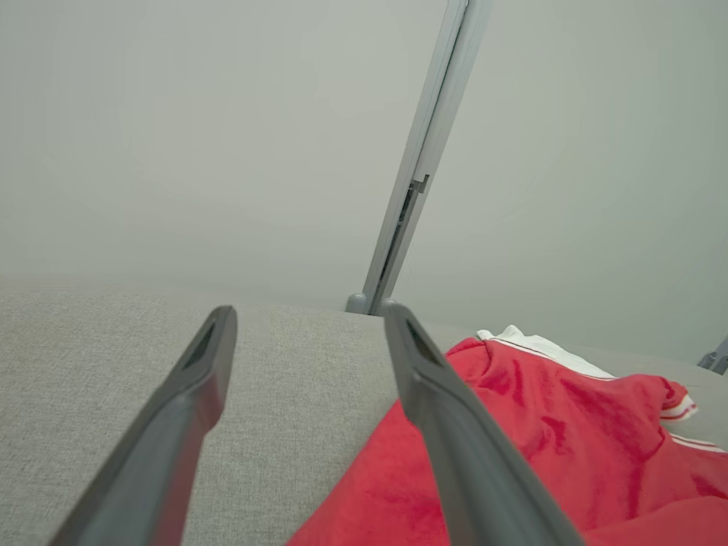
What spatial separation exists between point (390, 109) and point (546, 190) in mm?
358

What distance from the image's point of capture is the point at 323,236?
73.8 cm

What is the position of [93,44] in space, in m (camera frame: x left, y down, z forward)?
(0.413, -0.354, 0.527)

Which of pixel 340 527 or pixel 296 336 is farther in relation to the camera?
pixel 296 336

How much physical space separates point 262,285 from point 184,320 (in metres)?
0.415

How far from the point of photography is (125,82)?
1.829 ft

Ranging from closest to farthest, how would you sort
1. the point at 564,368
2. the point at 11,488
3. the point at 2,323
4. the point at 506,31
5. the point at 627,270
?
the point at 11,488, the point at 2,323, the point at 564,368, the point at 506,31, the point at 627,270

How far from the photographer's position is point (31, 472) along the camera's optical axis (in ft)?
0.561

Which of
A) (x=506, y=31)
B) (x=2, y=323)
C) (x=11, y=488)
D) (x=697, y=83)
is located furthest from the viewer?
(x=697, y=83)

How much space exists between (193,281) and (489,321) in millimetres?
665

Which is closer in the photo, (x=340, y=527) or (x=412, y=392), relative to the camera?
(x=412, y=392)

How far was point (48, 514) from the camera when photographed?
15.7cm

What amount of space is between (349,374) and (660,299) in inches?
38.52

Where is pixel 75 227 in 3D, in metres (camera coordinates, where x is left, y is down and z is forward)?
(0.531, -0.086, 0.626)

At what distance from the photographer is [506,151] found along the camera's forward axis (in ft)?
2.423

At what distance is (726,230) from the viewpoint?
0.921 metres

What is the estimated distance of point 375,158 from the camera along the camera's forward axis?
697mm

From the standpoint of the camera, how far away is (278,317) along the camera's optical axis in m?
0.401

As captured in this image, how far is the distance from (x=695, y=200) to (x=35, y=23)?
1.278m

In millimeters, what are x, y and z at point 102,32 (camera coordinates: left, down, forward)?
(395, -368, 525)

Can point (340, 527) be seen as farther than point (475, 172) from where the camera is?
No

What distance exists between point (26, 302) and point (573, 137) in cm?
88.4

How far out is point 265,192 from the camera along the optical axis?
0.679 meters
